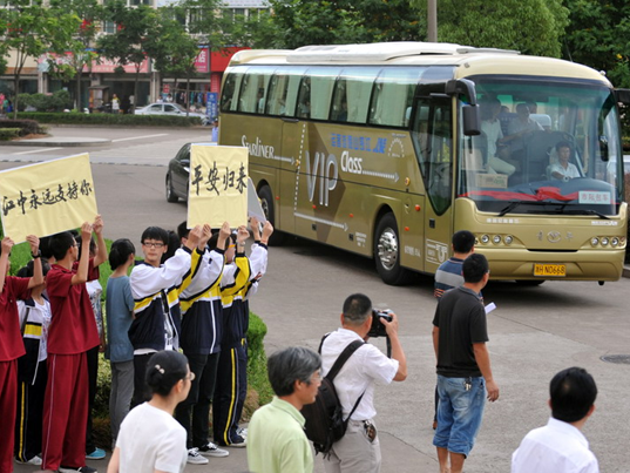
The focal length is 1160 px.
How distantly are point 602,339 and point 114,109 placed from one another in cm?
6339

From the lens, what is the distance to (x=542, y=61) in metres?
15.7

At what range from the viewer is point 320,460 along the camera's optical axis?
8.88m

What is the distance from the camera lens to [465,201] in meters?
15.1

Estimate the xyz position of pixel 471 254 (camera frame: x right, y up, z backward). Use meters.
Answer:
(1.17, -0.13, -8.69)

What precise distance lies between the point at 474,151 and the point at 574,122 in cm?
144

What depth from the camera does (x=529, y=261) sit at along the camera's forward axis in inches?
596

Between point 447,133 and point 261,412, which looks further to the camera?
point 447,133

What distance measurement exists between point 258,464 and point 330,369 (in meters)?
1.47

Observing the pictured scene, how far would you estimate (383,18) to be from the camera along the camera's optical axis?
112 ft

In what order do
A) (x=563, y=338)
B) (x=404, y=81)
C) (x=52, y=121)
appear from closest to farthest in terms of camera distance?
(x=563, y=338) → (x=404, y=81) → (x=52, y=121)

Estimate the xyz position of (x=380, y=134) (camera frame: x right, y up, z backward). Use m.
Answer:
(0.97, 1.51, -17.14)

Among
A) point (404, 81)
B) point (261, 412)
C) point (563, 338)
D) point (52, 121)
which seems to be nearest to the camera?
point (261, 412)

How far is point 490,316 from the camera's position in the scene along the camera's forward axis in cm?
1494

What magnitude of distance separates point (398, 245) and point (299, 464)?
11.9m

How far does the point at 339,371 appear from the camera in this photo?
20.9 ft

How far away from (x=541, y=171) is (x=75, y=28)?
130 ft

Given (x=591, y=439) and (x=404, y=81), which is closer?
(x=591, y=439)

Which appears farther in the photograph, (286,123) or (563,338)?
(286,123)

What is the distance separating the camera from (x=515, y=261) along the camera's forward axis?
15080 millimetres

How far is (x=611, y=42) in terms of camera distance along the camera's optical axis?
30778 millimetres

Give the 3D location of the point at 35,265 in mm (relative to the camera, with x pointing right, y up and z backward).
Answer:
(-1874, -197, -7782)

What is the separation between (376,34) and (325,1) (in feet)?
6.26
